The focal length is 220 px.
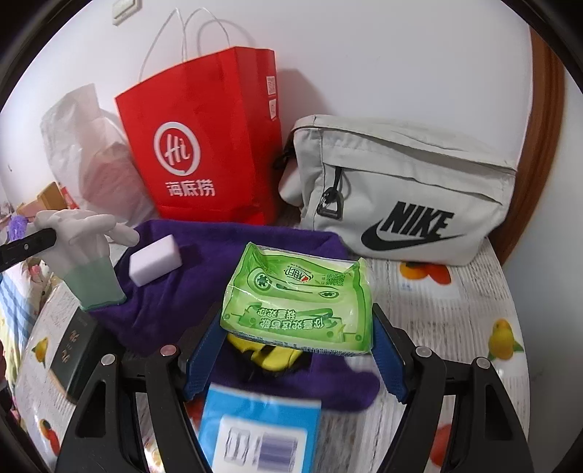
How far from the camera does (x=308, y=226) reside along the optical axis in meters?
0.306

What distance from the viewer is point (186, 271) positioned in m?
0.301

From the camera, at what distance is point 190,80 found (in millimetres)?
188

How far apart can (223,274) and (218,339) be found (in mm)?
210

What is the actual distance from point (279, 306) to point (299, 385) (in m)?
0.111

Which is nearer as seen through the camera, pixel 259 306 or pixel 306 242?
pixel 259 306

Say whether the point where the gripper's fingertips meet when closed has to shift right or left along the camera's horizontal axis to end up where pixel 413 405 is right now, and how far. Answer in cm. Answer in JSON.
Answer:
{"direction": "right", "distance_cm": 3.3}

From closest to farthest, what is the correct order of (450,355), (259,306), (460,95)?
(259,306) < (450,355) < (460,95)

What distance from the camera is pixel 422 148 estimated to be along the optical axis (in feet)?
0.691

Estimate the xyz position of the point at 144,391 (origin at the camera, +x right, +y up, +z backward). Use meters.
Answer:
(-0.058, -0.055, -0.058)

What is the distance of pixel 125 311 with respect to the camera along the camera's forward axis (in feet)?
0.798

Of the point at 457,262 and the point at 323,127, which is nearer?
the point at 323,127

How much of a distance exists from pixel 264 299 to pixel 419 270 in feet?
0.854

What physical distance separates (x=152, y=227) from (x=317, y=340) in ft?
1.230

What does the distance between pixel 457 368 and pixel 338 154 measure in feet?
0.781

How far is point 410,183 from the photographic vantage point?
22.7 centimetres

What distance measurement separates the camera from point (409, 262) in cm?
29.5

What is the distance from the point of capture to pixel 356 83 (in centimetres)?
26.6

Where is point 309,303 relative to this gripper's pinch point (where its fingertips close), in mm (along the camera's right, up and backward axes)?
(5, 10, 26)

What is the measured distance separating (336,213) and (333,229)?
0.083 feet

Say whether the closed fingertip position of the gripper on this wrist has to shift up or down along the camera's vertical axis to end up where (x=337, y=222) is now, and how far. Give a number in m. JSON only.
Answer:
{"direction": "up", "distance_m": 0.068}

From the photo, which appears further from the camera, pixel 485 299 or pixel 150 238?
pixel 150 238

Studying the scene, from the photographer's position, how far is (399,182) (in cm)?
22.9

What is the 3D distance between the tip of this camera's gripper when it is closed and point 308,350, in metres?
0.035

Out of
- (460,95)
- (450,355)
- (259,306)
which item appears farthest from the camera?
(460,95)

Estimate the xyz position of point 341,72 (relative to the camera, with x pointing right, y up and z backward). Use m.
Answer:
(0.069, 0.265, -0.258)

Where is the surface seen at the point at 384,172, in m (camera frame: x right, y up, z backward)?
(0.099, 0.084, -0.229)
